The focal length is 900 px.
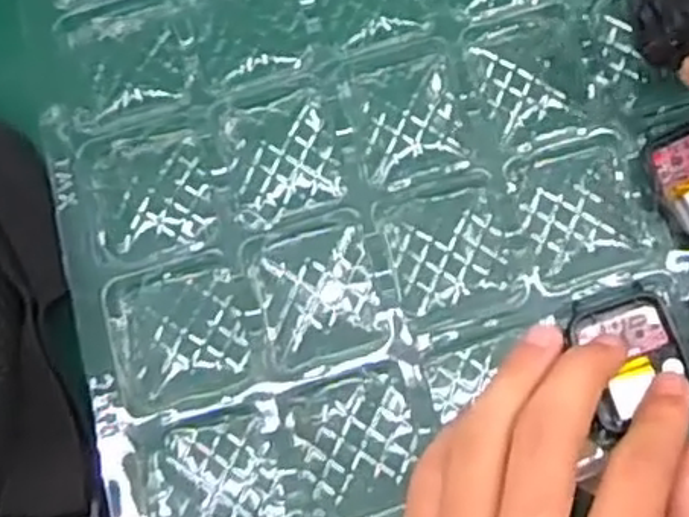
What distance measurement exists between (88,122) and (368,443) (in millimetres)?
160

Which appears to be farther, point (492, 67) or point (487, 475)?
point (492, 67)

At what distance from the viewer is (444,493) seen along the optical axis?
28.3 cm

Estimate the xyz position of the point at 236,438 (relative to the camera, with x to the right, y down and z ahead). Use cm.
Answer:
(-3.6, 6.2, 32.6)

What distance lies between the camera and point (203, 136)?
0.350 meters

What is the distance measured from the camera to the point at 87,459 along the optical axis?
318 mm

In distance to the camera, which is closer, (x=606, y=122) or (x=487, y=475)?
(x=487, y=475)

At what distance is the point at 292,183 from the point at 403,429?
0.324 ft

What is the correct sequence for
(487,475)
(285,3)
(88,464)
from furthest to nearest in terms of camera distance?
(285,3), (88,464), (487,475)

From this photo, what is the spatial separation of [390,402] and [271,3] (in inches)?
6.39

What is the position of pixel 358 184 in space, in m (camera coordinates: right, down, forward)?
(0.005, -0.028, 0.335)

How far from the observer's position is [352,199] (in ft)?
1.097

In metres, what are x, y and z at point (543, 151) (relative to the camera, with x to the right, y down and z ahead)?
(0.074, -0.040, 0.327)

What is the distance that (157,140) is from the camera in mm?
351

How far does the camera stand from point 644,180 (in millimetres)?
321

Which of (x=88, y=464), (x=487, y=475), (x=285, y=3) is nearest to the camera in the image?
(x=487, y=475)

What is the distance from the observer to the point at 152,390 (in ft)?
1.088

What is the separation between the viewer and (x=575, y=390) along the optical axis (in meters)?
0.274

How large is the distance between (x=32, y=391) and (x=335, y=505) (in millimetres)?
110

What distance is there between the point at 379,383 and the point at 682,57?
0.153 meters

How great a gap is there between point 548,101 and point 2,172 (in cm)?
20.1

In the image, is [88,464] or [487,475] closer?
[487,475]

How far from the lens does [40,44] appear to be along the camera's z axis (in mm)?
371
